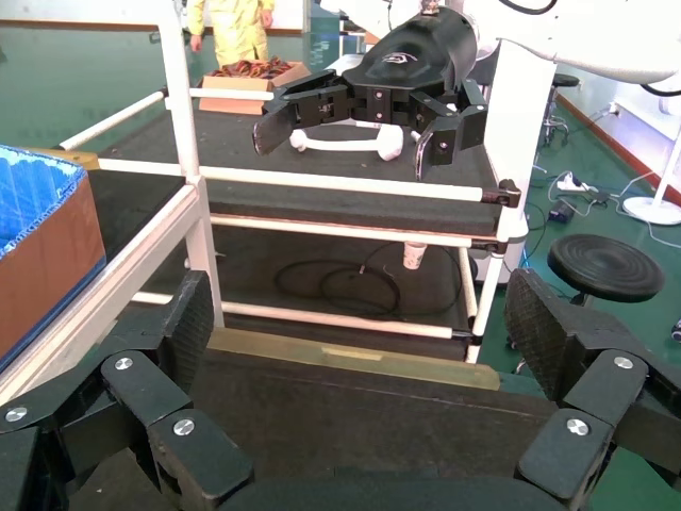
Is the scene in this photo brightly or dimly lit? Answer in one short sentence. The scene is brightly lit, with some white areas on the right looking washed out.
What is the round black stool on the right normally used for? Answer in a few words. Sitting on
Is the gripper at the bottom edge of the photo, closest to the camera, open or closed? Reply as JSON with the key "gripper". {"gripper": "open"}
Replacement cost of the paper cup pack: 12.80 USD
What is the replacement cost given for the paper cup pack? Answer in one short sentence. The replacement cost of the paper cup pack is 12.80 USD.
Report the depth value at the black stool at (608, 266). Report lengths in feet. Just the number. 4.6
